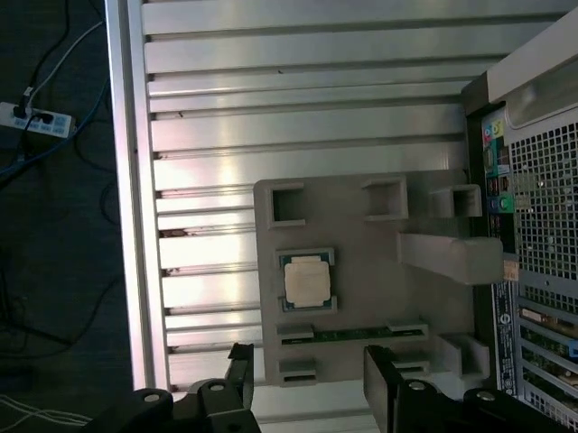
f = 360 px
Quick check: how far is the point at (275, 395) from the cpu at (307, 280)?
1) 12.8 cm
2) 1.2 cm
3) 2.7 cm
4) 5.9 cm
1)
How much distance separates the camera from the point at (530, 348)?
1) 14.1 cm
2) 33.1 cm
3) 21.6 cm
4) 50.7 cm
2)
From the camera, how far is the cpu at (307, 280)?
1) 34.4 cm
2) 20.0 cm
1)
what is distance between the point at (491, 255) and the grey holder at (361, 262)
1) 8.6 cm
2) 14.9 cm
2)
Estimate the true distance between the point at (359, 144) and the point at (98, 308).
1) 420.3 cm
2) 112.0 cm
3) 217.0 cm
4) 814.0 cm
2)
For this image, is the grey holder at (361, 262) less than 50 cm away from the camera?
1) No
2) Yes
2)
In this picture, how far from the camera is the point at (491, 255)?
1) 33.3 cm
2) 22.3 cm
2)
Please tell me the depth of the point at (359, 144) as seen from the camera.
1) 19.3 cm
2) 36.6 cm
2)
